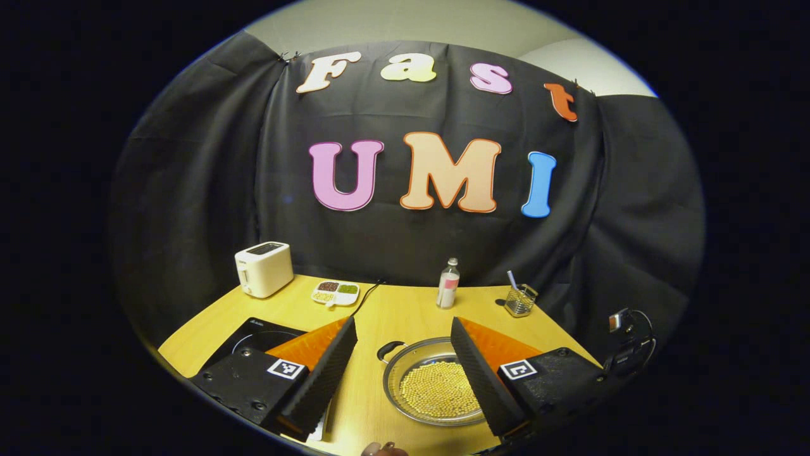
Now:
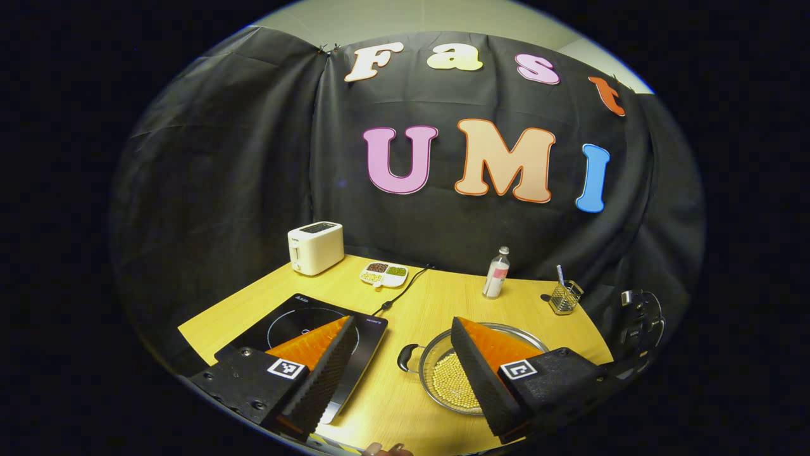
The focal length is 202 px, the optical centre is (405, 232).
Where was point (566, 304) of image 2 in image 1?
[522, 306]
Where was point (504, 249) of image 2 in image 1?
[452, 261]
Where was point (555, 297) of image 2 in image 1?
[510, 301]
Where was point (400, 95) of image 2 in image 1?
[349, 108]
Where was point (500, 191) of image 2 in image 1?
[445, 204]
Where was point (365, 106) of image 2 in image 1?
[313, 119]
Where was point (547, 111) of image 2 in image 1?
[495, 121]
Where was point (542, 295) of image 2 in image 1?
[496, 300]
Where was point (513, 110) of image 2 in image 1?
[460, 122]
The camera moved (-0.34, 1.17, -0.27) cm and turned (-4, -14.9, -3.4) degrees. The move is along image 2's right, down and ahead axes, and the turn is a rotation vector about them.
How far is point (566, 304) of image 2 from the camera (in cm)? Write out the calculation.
In image 1: (522, 306)
Lens distortion: too large to triangulate
Depth by eye ≈ 43.3 cm
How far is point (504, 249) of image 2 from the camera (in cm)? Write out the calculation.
In image 1: (452, 261)
Lens distortion: too large to triangulate
Depth by eye ≈ 54.1 cm
